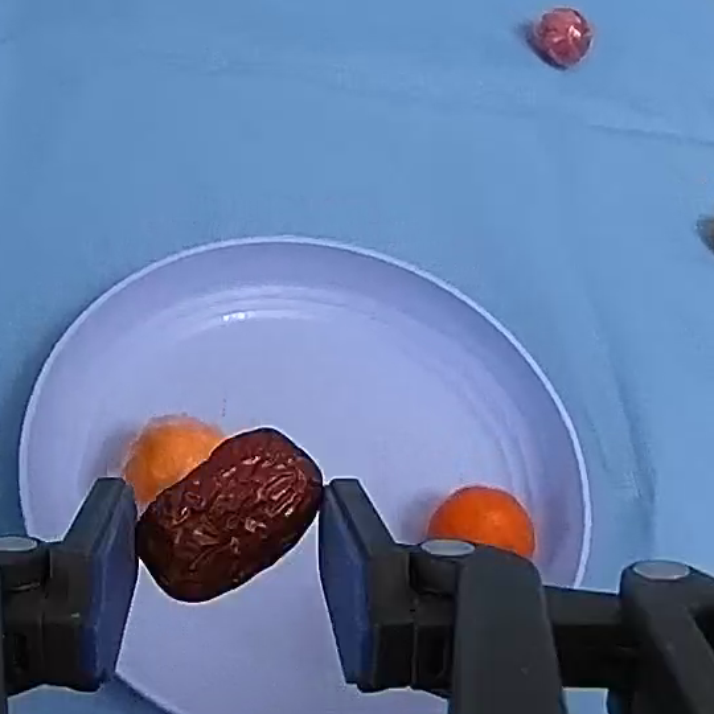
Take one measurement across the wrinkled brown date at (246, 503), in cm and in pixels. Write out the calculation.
Actual size ≈ 3.0 cm
Edges: (154, 579), (306, 455)
Apparent size = √((306 - 154)² + (579 - 455)²) = 196 px
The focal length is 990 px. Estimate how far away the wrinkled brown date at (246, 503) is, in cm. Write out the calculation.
Depth = focal length × actual size / apparent size = 990 × 3.0 / 196 = 15.2 cm
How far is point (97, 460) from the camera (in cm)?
32.6
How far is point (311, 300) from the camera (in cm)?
38.1
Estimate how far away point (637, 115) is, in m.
0.501
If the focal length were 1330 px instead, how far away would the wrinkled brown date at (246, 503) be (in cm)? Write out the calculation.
Depth = focal length × actual size / apparent size = 1330 × 3.0 / 196 = 20.4 cm
